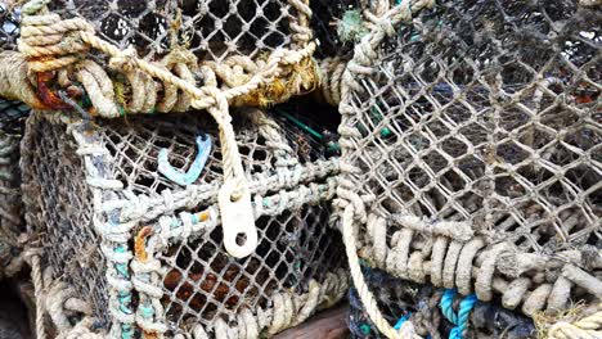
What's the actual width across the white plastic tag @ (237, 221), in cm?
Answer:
Around 4.9 cm, I'd say.
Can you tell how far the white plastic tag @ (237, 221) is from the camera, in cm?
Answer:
It's roughly 135.6 cm from the lens.
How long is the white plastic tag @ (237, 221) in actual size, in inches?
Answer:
I make the white plastic tag @ (237, 221) about 4.5 in.
